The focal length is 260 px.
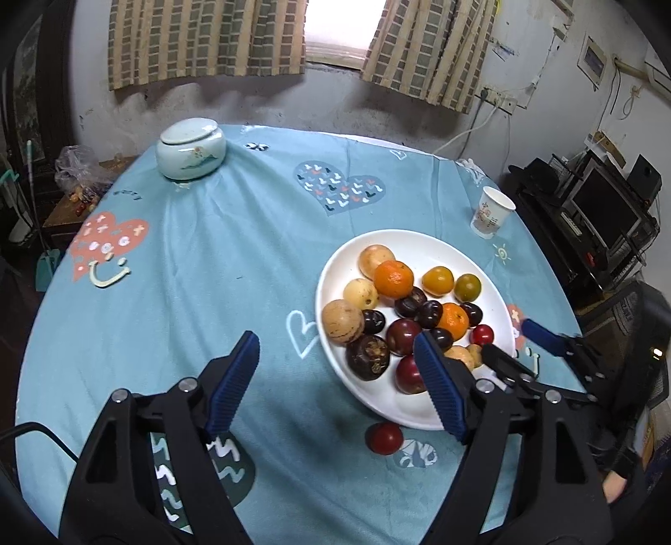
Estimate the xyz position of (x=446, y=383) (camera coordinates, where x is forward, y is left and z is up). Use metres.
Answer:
(0.080, -0.040, -0.043)

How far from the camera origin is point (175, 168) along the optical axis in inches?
14.09

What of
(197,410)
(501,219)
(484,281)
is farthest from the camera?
(501,219)

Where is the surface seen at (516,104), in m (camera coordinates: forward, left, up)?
(0.833, -0.874, 0.784)

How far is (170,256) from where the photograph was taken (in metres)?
0.276

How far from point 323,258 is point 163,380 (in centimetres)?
24.0

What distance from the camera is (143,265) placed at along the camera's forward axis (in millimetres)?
267

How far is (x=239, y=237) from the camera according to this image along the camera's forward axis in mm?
327

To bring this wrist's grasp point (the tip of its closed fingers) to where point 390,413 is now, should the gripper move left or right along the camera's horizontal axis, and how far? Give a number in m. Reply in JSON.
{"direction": "right", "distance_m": 0.048}

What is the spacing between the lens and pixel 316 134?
55.6 cm

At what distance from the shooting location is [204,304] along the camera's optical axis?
0.837 feet

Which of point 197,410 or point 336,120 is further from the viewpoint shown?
point 336,120

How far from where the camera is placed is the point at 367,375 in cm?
22.0

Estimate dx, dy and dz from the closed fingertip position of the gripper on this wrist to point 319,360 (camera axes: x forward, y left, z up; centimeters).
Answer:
(11.5, 1.6, -6.0)

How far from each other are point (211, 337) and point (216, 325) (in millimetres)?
15

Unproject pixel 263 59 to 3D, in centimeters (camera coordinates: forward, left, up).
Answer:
(64.6, 24.6, 70.6)

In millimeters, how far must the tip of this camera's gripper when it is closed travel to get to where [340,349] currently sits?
111

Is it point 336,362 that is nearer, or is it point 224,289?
point 336,362

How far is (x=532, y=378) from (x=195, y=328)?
299 millimetres

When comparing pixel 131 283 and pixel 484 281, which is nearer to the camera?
pixel 131 283

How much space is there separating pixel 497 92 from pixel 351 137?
2.869 ft

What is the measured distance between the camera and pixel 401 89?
748 millimetres

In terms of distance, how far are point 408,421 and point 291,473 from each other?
0.372 ft

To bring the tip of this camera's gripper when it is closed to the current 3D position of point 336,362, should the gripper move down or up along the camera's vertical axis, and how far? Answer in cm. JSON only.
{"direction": "down", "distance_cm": 4.9}

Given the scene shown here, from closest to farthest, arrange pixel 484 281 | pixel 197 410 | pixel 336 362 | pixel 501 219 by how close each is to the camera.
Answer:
pixel 197 410, pixel 336 362, pixel 484 281, pixel 501 219

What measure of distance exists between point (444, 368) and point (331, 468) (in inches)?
6.91

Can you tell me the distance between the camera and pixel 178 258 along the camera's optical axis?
11.10 inches
